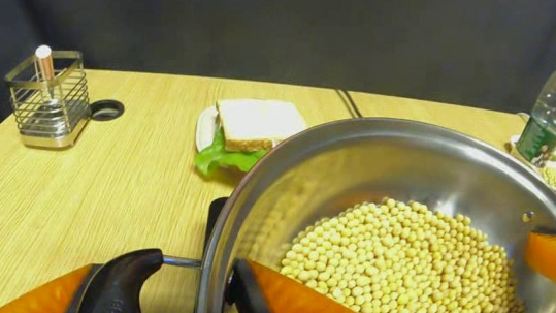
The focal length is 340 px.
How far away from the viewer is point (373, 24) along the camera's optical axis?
22.32 inches

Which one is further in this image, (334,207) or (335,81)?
(335,81)

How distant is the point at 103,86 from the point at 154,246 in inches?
13.70

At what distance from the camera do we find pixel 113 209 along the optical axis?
278mm

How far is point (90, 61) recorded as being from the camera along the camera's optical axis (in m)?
0.571

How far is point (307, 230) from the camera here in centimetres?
22.8

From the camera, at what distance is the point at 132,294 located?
0.104 metres

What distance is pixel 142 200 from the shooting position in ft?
0.973

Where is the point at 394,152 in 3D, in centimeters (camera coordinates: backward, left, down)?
(-24.5, -9.1, -0.1)

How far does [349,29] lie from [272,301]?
579 millimetres

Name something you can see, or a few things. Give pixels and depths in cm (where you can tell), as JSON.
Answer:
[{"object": "plate", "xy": [205, 126], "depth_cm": 40.6}, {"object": "dark induction cooktop", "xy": [213, 221]}, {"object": "steel pot", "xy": [378, 159], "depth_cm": 24.4}, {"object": "wire holder", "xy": [47, 102]}]

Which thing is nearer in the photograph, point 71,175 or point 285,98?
point 71,175

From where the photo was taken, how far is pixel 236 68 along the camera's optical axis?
0.613 metres

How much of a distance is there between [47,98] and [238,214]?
275 mm

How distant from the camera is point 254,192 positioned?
0.549ft

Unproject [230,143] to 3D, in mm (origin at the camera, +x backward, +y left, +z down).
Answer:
(-336, 49, -16)

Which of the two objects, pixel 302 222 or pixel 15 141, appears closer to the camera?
pixel 302 222

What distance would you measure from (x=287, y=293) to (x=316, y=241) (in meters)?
0.105
